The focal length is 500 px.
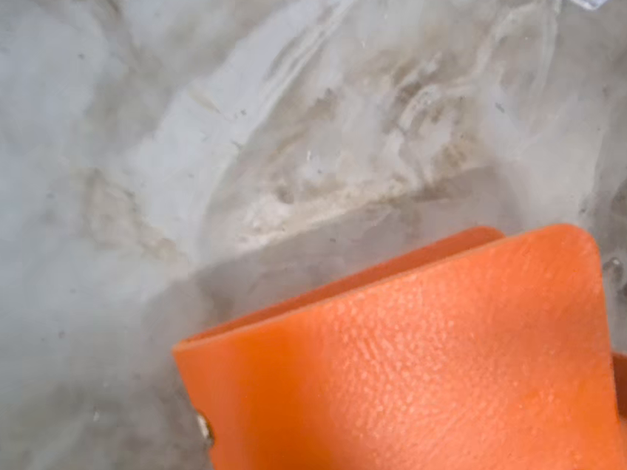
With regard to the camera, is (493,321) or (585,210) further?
(585,210)

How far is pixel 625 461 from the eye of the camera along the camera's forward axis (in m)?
0.092

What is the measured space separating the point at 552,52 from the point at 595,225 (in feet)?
0.119

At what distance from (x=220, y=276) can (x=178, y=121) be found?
0.028 m

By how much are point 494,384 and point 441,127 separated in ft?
0.164

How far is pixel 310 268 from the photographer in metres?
0.099

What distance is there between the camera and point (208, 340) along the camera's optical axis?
0.274 ft

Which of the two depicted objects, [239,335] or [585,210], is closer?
[239,335]

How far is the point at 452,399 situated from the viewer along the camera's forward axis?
82 mm

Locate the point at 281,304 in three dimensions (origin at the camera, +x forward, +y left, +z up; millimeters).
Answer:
(96, 6, -13)

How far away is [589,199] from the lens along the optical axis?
10.9cm

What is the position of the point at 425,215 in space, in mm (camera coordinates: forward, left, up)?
(104, -23, 3)

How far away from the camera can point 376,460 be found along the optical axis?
0.081m

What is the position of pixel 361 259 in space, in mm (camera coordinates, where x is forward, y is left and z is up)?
(101, -10, -5)

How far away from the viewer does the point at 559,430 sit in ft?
0.275

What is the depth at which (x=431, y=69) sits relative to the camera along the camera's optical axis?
0.105 m

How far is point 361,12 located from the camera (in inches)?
4.07

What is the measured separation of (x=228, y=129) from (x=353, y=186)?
0.026 m

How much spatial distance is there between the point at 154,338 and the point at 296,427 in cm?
3.2
